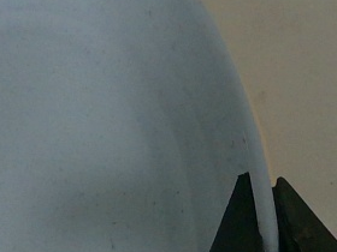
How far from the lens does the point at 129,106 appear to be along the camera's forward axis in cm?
13.9

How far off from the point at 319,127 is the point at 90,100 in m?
0.08

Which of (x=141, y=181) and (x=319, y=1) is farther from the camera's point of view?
(x=319, y=1)

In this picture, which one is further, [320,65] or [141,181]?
[320,65]

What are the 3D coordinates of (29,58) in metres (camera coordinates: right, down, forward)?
(-0.046, -0.023, 0.161)

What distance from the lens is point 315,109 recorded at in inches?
6.32

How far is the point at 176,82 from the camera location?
0.418 feet

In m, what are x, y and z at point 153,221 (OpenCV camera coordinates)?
(-0.004, 0.025, 0.132)

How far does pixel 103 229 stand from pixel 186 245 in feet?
0.08

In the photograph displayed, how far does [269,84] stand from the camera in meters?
0.17

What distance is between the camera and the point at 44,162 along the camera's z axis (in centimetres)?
15.0

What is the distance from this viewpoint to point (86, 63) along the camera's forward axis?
5.86 inches

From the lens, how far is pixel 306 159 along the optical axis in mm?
159

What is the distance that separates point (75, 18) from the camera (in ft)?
0.49

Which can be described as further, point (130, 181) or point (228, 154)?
point (130, 181)

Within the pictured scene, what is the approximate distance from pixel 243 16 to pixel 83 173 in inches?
3.18
